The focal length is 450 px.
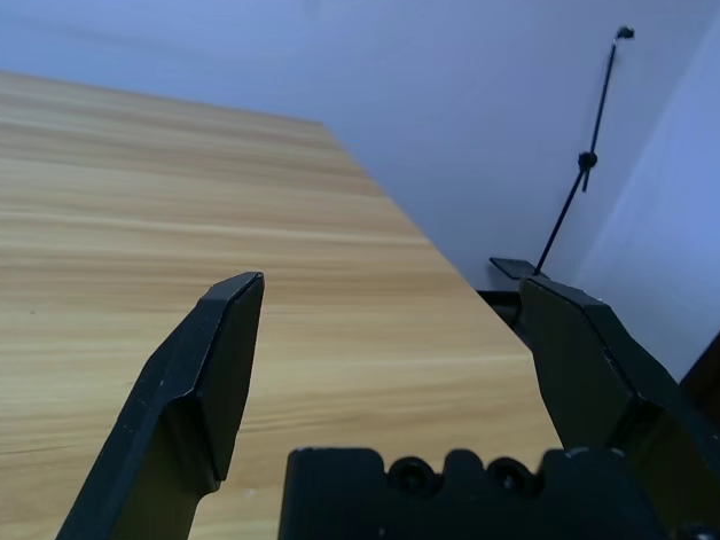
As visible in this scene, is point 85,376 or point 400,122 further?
point 400,122

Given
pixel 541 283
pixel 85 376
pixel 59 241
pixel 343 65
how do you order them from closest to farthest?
1. pixel 541 283
2. pixel 85 376
3. pixel 59 241
4. pixel 343 65

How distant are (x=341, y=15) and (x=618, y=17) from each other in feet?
2.60

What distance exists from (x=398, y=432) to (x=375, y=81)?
0.96 metres

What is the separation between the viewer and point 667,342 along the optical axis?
1377 millimetres

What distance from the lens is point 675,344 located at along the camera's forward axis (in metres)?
1.36

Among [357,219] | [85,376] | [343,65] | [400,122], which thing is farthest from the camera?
[400,122]

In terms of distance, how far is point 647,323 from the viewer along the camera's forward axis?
1437 mm

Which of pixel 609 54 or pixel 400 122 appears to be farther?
pixel 609 54

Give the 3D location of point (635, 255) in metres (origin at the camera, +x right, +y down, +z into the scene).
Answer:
(0.899, -0.049, 1.475)

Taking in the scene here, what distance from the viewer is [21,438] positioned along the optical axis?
0.756 feet

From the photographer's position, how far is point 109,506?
0.198 ft

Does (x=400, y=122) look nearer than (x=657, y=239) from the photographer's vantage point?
Yes

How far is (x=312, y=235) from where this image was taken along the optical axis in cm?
54.2

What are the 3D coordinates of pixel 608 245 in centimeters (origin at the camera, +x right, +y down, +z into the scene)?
(85.6, -8.3, 156.2)

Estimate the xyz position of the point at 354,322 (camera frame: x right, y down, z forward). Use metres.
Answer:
(-0.005, 0.046, 0.393)

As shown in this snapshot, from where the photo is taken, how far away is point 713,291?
4.183 ft

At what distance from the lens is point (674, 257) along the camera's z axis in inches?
53.85

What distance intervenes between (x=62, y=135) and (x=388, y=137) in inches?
28.79

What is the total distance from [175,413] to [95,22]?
1.00 metres

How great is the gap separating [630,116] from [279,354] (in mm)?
1482

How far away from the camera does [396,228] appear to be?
0.61m

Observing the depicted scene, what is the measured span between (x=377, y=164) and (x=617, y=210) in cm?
90.1
